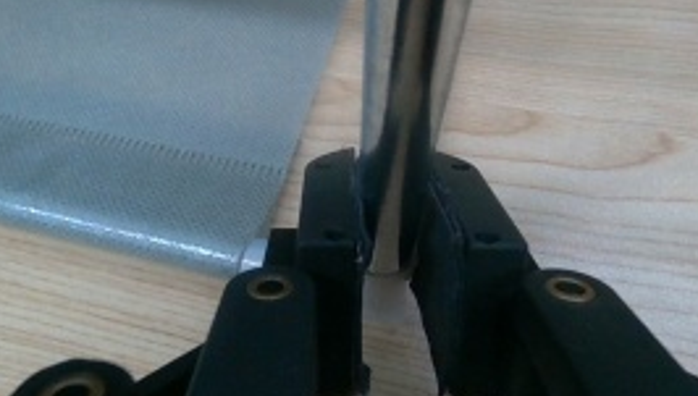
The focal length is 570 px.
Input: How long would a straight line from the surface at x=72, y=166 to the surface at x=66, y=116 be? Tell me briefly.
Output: Roughly 1.8 cm in a straight line.
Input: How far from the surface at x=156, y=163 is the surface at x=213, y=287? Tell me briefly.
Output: Estimated: 3.5 cm.
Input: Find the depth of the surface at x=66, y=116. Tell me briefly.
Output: Around 14.8 cm.
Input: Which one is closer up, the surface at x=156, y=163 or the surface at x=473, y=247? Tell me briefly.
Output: Closer: the surface at x=473, y=247
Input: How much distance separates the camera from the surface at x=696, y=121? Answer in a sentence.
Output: It's 15.3 cm away.
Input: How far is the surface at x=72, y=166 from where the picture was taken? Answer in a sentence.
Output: It's about 13.8 cm away.
